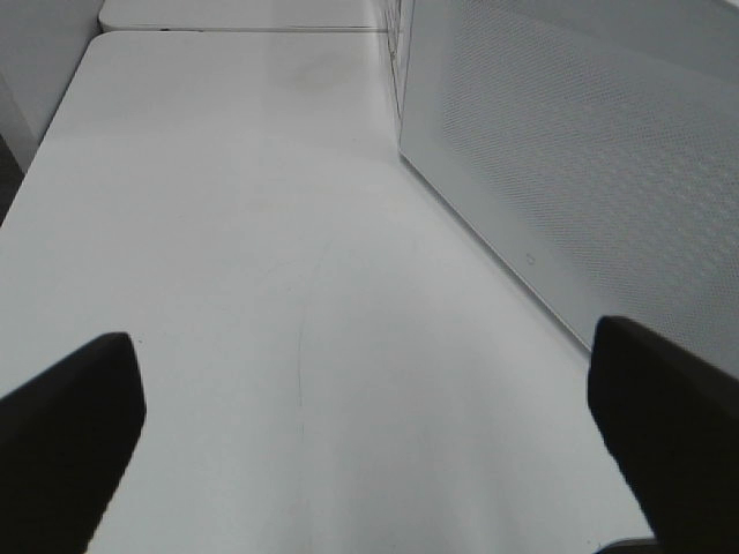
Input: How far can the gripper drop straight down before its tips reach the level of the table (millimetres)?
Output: 247 millimeters
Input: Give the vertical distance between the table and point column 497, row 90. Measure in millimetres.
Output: 138 millimeters
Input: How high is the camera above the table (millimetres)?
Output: 358 millimeters
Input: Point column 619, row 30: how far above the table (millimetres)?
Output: 215 millimeters
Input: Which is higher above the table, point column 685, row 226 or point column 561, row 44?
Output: point column 561, row 44
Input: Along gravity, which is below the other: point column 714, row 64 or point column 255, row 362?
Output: point column 255, row 362
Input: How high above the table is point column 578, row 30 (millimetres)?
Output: 203 millimeters
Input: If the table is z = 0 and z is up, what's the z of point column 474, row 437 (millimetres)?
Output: 0 millimeters
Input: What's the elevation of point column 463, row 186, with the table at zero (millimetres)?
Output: 38 millimeters
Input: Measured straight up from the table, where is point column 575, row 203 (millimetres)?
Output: 105 millimeters
